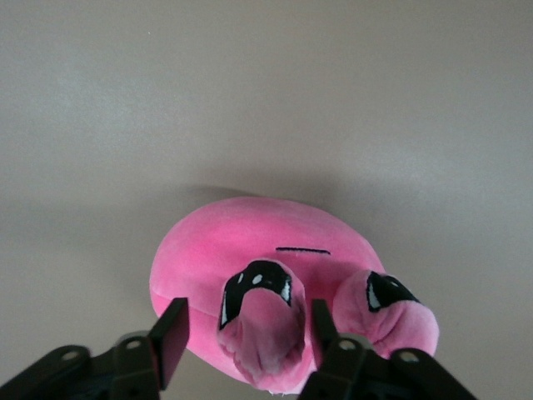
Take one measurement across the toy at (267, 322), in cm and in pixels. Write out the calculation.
Real size ≈ 12.6 cm
Endpoints: (217, 369), (361, 236)
Size in the image = √((361 - 217)² + (369 - 236)²) = 196 px
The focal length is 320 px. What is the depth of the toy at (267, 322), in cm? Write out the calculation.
Depth = focal length · real size / size in the image = 320 · 12.6 / 196 = 20.6 cm
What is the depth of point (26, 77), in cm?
26.7
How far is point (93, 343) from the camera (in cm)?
31.1
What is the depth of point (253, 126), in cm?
30.0
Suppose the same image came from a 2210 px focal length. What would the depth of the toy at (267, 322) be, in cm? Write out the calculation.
Depth = focal length · real size / size in the image = 2210 · 12.6 / 196 = 142.1 cm
